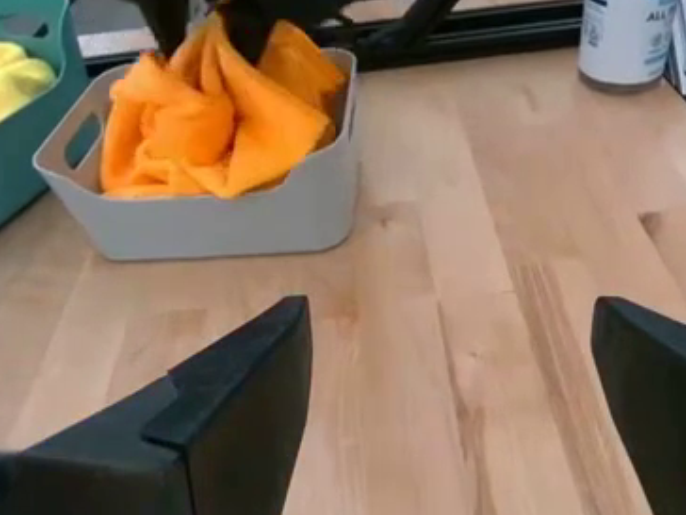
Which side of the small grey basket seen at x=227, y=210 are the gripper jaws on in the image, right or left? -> Right
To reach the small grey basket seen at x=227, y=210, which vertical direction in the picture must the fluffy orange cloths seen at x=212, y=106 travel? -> Down
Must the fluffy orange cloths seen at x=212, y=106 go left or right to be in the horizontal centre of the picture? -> Right
